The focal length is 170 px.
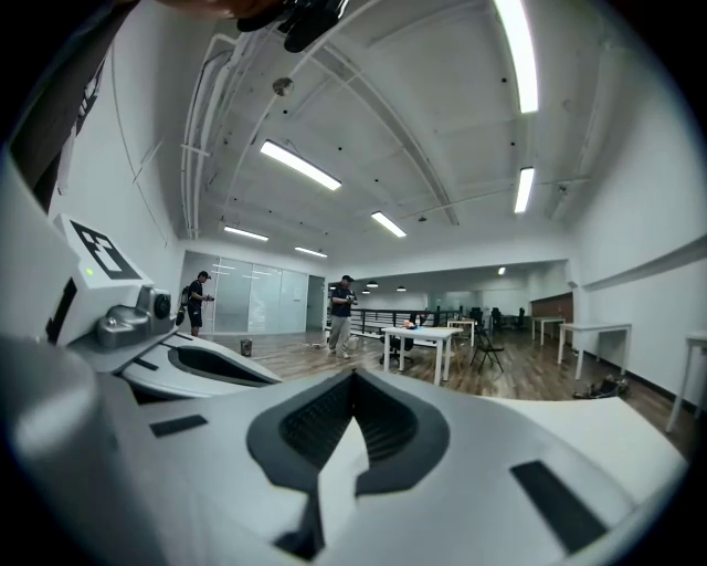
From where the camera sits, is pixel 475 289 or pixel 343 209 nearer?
pixel 343 209

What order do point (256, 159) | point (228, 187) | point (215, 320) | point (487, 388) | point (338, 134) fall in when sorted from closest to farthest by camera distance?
point (487, 388), point (338, 134), point (256, 159), point (228, 187), point (215, 320)

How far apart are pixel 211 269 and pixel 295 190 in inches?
134.62

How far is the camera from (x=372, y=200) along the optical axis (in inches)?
143.76

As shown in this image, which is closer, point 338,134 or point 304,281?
point 338,134

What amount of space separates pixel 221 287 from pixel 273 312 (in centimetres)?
181.6

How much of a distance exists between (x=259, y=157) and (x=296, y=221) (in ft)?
7.803

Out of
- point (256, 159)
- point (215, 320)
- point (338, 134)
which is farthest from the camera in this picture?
point (215, 320)

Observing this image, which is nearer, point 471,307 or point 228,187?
point 228,187

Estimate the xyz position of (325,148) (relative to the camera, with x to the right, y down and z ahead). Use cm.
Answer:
(-49.2, -230.4, 228.6)

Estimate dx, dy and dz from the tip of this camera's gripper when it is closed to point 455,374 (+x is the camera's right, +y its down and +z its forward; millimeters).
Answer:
(1575, 1299, 2096)

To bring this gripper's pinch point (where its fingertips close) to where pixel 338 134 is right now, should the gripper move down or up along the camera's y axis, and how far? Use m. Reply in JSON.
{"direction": "up", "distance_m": 2.376}

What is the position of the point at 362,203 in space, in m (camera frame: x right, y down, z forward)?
(0.192, -2.025, 3.802)

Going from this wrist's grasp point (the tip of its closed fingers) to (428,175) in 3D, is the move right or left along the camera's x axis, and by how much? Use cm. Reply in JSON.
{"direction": "right", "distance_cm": 133.2}

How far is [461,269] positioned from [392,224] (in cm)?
227.1

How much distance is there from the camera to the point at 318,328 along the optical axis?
246.63 inches

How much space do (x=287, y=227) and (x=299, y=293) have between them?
2.413 meters

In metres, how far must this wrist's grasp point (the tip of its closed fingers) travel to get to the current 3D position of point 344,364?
3.033

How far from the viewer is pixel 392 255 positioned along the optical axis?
5.229 m

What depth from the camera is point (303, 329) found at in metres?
5.909

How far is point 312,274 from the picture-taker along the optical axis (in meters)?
6.447

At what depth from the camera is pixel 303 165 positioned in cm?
182.6

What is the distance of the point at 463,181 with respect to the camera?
8.478ft

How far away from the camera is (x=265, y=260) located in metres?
5.279

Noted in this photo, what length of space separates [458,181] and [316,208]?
3.328 m

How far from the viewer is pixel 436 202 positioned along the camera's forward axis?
11.338ft

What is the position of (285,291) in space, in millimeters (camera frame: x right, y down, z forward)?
(-2464, 139, 5678)
